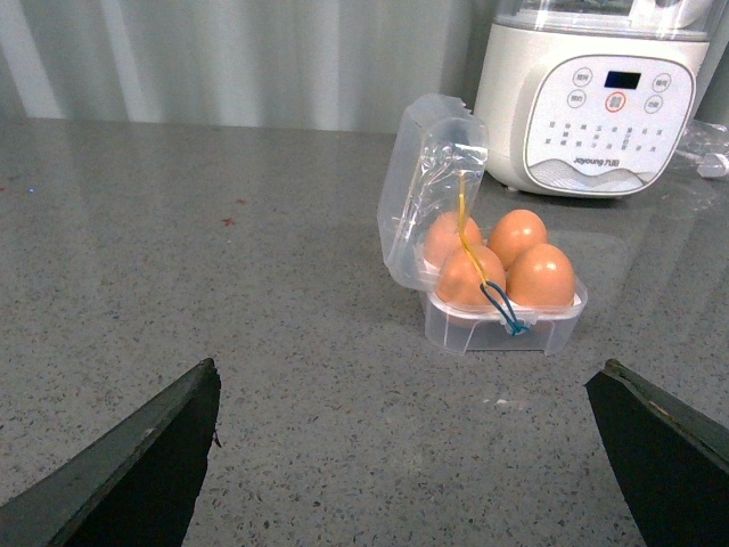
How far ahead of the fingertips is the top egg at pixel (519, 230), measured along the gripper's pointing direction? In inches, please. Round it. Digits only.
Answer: 8
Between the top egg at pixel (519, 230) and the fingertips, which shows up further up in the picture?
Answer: the top egg at pixel (519, 230)
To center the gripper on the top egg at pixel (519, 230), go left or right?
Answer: right
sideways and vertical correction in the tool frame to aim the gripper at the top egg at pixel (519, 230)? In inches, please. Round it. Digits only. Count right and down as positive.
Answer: 4, 2
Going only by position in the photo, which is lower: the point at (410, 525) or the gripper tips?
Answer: the point at (410, 525)
